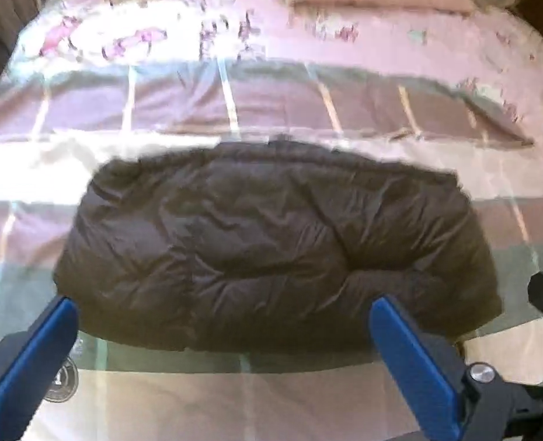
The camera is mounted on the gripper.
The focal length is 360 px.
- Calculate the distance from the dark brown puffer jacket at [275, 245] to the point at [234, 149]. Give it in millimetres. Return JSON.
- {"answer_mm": 146}
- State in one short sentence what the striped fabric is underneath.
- The striped fabric is under a dark, folded puffer jacket.
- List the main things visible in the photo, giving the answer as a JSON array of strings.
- ["dark puffer jacket", "striped sheet", "pink patterned fabric", "blue gripper fingers"]
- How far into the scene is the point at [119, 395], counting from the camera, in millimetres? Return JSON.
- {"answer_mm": 427}
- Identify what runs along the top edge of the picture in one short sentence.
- It is a pink fabric with a printed pattern.
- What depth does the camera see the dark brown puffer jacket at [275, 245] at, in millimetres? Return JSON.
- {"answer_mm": 417}
